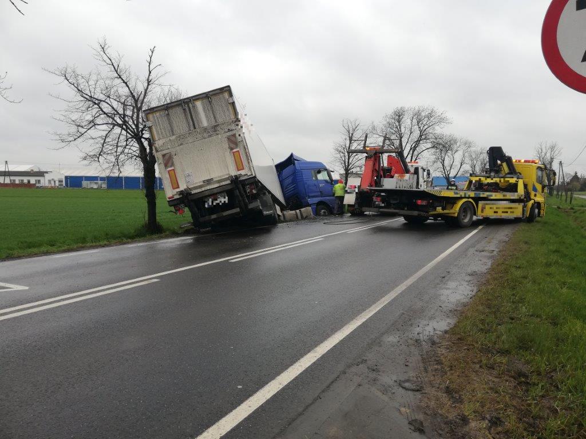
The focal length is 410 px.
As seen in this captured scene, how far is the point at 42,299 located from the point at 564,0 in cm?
633

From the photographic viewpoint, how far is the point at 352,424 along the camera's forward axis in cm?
272

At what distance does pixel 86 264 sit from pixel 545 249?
9.90 metres

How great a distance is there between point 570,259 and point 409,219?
8490 mm

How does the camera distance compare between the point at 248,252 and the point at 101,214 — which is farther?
the point at 101,214

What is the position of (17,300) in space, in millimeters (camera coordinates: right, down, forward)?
(-3670, 1079, 5508)

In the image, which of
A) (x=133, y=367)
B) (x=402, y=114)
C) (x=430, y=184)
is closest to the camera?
(x=133, y=367)

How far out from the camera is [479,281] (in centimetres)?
671

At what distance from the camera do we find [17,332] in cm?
428

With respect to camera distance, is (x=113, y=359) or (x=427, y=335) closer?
(x=113, y=359)

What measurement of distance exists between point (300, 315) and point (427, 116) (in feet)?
221

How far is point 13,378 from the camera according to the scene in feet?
10.8

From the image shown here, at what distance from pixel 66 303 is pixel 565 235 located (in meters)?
13.4

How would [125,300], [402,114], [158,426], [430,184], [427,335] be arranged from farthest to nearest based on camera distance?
[402,114], [430,184], [125,300], [427,335], [158,426]

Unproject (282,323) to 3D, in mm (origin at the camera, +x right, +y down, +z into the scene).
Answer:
(-119, 1171, 4660)

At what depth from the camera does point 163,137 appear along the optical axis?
12.0 meters

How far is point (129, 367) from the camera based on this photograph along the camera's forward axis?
350cm

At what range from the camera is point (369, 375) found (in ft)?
11.2

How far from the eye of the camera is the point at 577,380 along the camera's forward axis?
3.13m

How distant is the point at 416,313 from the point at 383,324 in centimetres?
66

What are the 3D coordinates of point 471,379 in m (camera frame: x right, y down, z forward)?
(1.43, 1.28, 3.31)

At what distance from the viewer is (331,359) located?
3.71 m

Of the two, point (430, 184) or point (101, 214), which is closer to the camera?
point (430, 184)
